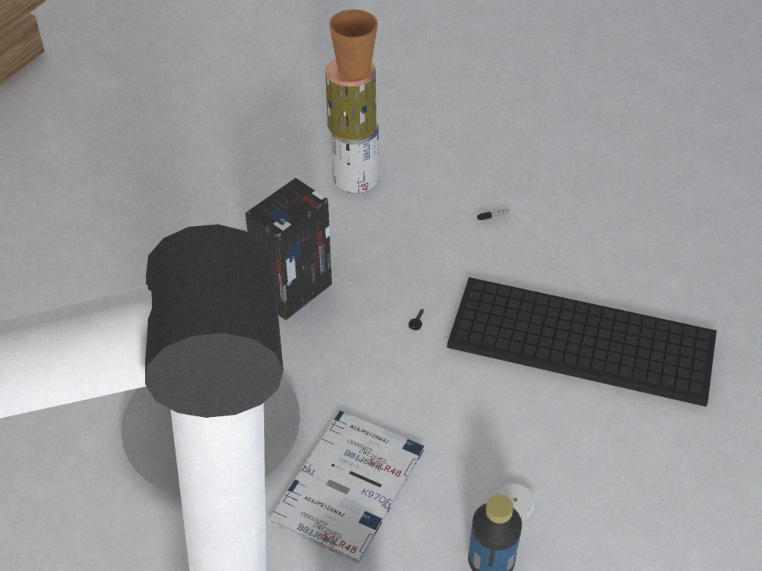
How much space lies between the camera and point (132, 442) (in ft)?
4.773

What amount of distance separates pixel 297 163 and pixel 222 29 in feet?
1.315

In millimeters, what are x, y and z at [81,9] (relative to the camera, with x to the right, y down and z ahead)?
(-563, -520, 2122)

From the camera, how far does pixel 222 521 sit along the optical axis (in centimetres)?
93.3

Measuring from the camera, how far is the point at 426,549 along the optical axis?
53.92 inches

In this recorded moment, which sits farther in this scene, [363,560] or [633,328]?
[633,328]

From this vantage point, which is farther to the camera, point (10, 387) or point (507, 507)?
point (507, 507)

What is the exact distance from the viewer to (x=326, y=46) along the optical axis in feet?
6.712

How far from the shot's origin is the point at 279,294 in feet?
5.174

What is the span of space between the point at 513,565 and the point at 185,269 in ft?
2.394

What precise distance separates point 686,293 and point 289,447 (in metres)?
0.631

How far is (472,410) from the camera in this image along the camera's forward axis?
1508mm

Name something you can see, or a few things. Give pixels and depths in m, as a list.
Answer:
- bottle (495, 535): 1.276 m
- plug (490, 214): 1.743 m

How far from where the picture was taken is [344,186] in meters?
1.777

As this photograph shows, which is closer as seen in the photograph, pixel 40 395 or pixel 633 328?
pixel 40 395

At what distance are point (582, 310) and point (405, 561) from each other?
46.3cm

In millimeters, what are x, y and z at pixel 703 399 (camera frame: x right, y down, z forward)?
(430, 152, 1504)

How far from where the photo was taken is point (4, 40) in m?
1.922
